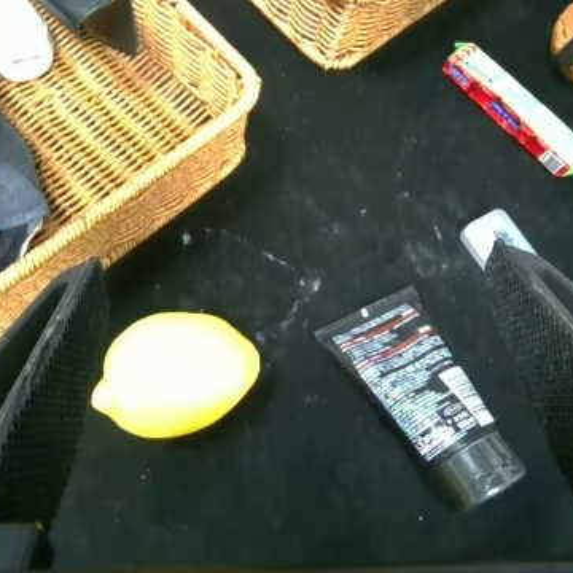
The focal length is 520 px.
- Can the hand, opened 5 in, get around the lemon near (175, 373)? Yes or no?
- Yes.
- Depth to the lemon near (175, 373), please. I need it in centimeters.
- About 25.7 cm.
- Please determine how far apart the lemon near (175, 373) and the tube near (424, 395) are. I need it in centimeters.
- About 14.2 cm.
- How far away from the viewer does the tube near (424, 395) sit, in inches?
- About 11.5 in.
